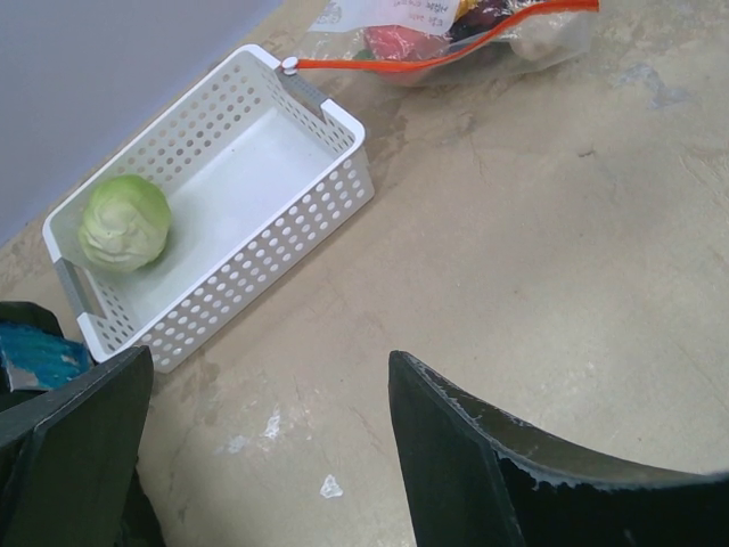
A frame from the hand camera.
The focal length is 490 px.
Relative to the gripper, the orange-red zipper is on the right.
